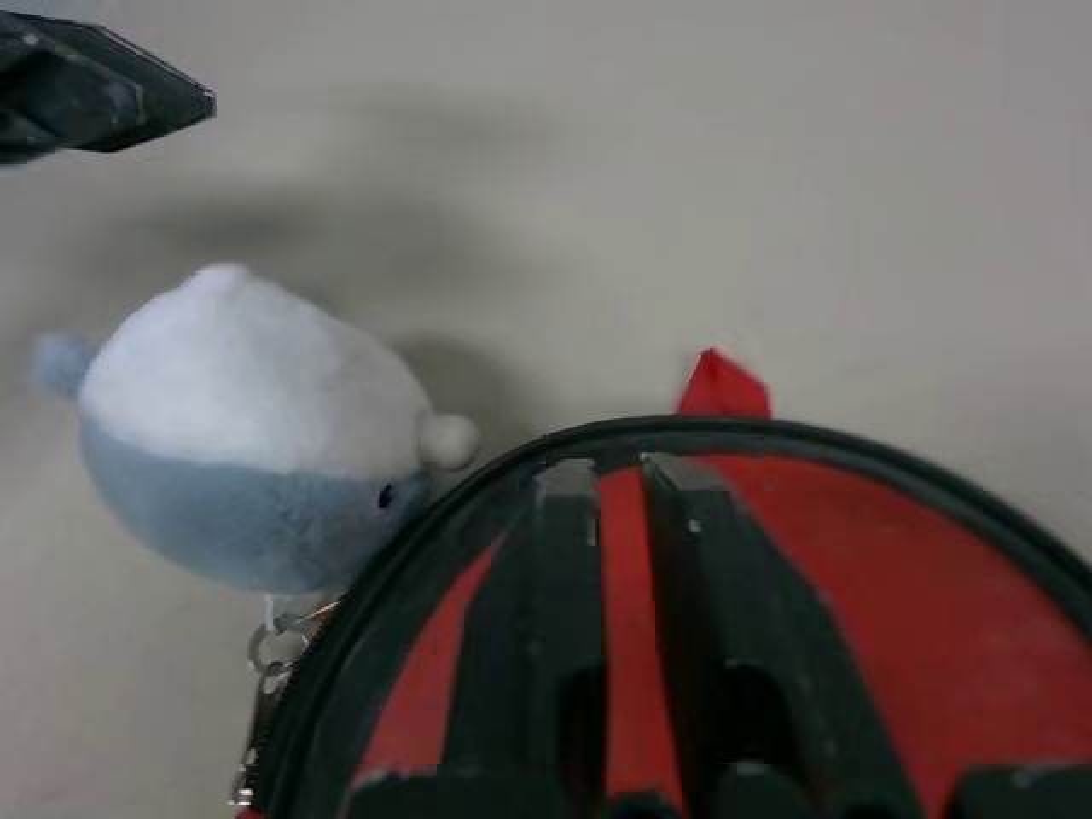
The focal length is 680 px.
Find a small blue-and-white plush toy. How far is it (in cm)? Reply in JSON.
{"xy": [260, 439], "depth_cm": 14.1}
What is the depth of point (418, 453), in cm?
17.1
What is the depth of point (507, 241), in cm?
23.5
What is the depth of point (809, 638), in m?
0.064
